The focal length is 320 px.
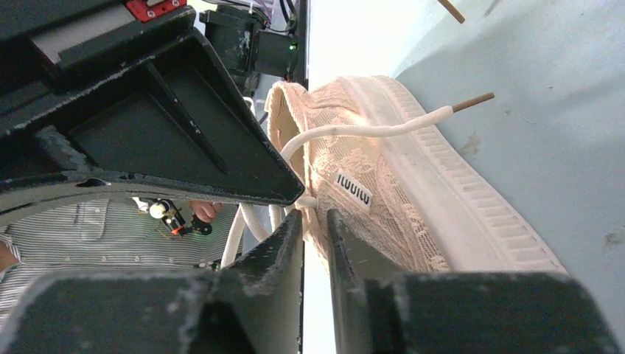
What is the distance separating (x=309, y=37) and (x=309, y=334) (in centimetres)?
38.8

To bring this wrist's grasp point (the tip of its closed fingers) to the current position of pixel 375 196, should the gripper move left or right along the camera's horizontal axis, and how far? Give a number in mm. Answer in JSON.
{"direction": "right", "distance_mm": 27}

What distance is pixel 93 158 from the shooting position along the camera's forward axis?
10.9 cm

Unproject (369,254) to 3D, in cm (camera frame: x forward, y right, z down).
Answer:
(9.1, 1.6, 2.2)

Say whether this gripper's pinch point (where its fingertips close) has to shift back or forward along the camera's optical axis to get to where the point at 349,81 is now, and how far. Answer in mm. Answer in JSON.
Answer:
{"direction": "forward", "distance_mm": 32}

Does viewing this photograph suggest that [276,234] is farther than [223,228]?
No

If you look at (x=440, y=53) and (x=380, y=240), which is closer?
(x=380, y=240)

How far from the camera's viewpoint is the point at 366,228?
0.455 ft

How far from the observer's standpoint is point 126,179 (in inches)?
4.18

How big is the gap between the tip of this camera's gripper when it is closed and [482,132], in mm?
91

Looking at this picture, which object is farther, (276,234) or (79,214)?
(79,214)

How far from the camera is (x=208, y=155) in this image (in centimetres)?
12.9

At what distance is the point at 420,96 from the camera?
0.200m

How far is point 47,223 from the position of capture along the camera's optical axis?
875 mm

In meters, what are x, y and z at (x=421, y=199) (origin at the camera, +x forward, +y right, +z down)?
(0.130, 0.044, 0.009)

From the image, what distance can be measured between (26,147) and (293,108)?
4.63 inches

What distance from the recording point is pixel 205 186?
0.412 ft

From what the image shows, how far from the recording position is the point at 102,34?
0.098 metres

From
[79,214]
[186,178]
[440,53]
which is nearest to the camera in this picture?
[186,178]

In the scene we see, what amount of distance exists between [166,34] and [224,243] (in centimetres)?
98.7

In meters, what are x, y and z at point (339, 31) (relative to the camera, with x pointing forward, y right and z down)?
(0.339, 0.026, -0.157)

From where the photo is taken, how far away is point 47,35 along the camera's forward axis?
0.296ft

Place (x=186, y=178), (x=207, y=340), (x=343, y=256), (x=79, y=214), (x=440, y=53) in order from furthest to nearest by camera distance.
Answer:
1. (x=79, y=214)
2. (x=440, y=53)
3. (x=186, y=178)
4. (x=343, y=256)
5. (x=207, y=340)

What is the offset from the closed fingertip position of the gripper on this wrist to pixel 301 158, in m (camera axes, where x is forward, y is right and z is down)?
(0.034, -0.007, -0.029)

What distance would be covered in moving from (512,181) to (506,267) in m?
0.043

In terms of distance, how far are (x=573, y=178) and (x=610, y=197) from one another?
0.49 inches

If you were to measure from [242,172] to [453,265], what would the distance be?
89 millimetres
